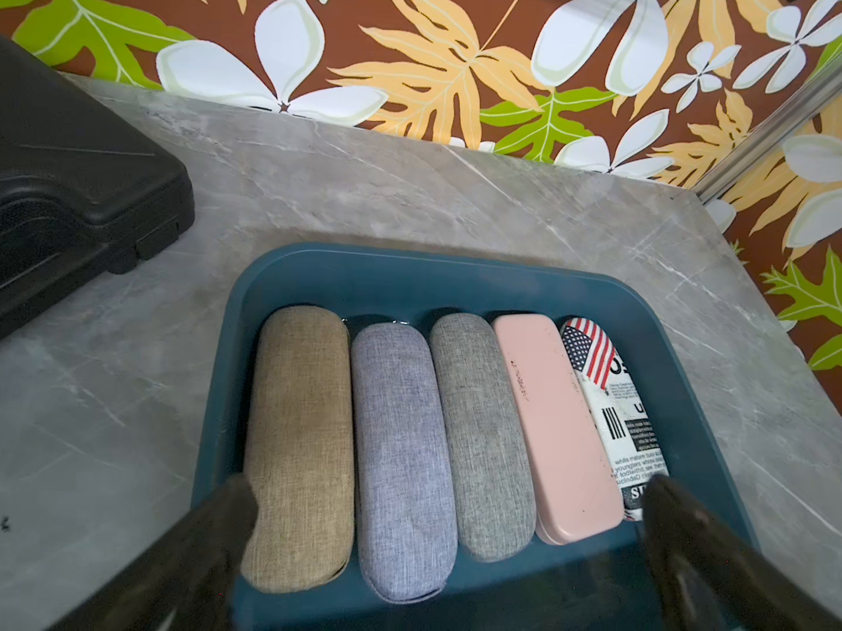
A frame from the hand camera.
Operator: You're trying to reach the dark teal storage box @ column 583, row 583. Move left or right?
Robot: right
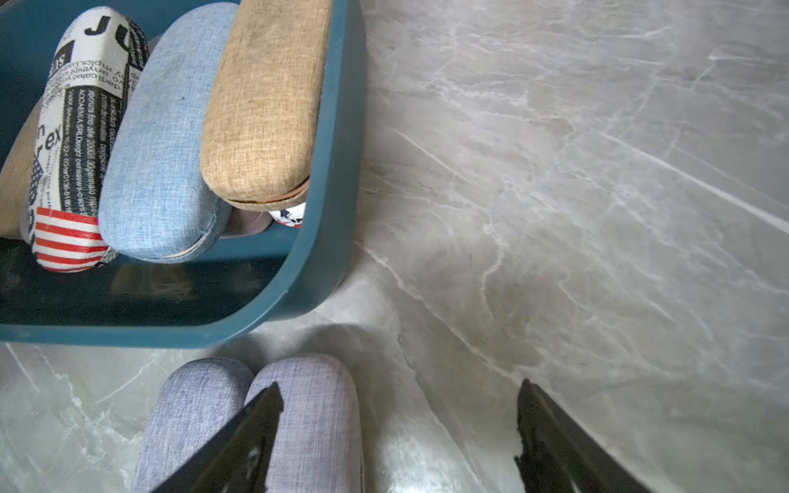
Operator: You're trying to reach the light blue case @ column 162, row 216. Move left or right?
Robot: left
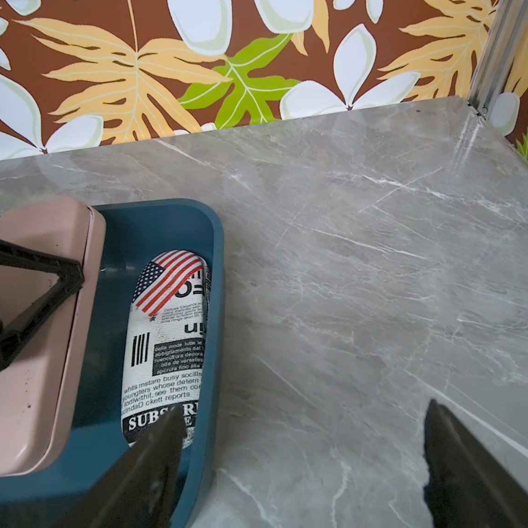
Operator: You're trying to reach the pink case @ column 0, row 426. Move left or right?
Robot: left
